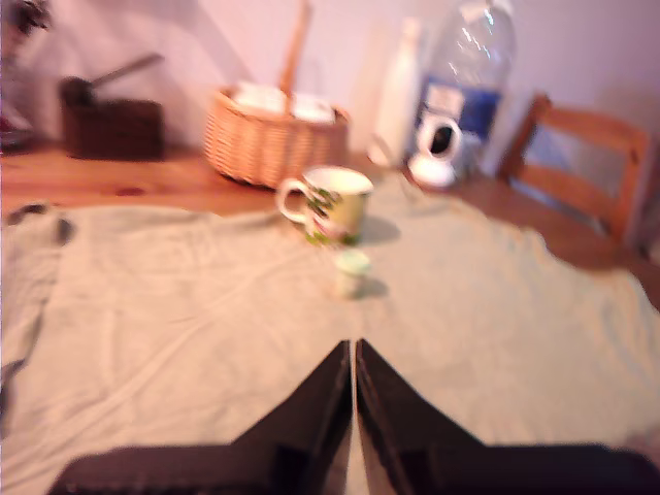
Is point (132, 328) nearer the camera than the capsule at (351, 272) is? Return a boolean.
true
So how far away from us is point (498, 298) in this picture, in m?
0.528 metres
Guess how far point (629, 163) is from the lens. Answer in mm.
773 millimetres
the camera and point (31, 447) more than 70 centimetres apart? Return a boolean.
false
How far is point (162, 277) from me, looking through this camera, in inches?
17.7 inches
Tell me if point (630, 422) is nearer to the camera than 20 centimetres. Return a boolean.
false
